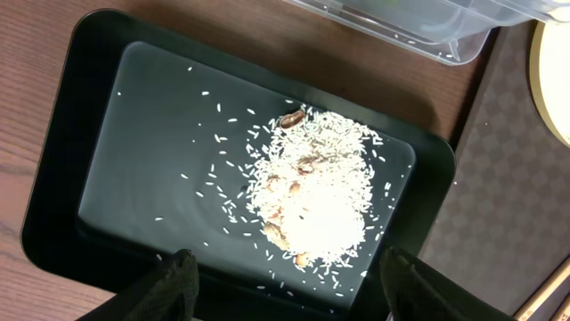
- the black tray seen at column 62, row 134 offset from the gripper tips along pointing direction (mm): 114
- the rice scraps along-axis distance ahead of gripper (mm): 125
- left-right and up-down from the gripper axis to the black tray (mm): 154 to the left, 2 up
- lateral correction for the rice scraps (mm): 21 to the right
